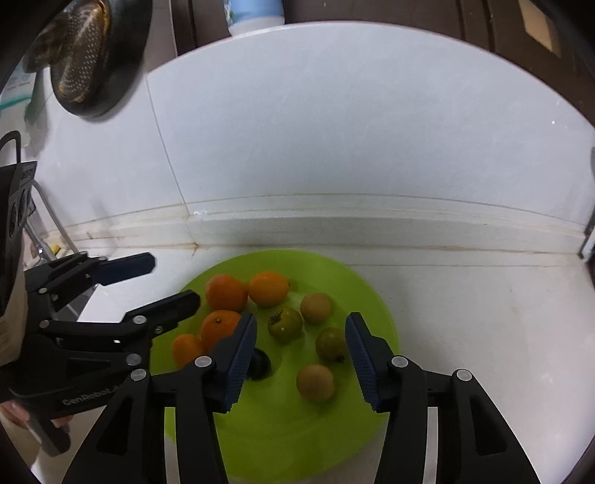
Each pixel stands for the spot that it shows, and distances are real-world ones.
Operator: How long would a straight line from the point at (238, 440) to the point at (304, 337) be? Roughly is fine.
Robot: 10 cm.
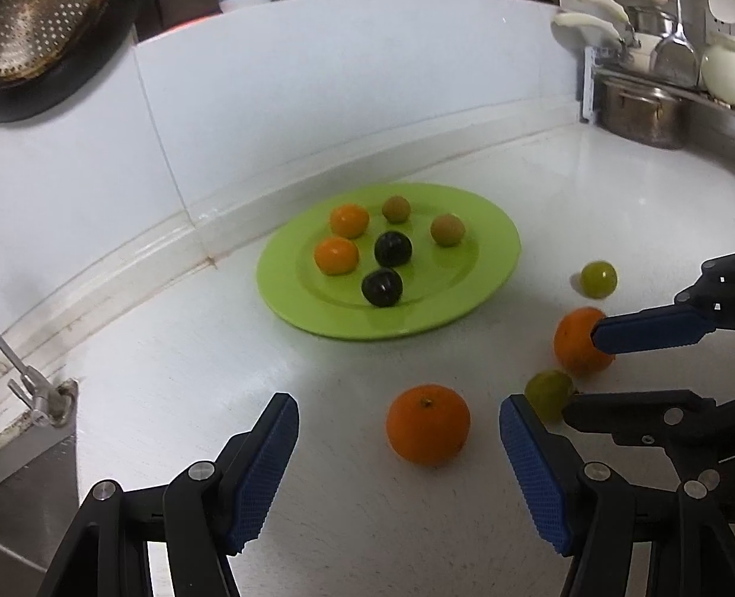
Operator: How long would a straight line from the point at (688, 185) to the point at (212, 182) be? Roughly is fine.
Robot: 63 cm.
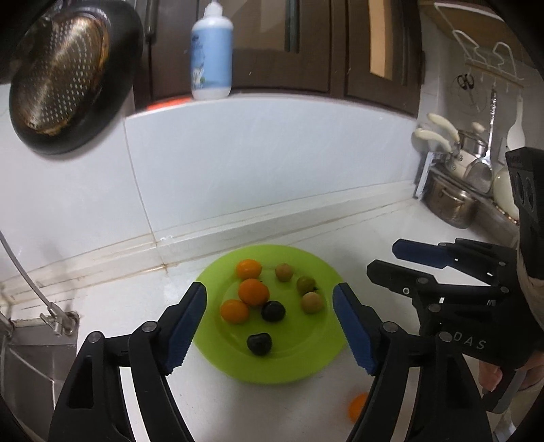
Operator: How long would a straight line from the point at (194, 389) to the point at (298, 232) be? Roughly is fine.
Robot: 33 cm.
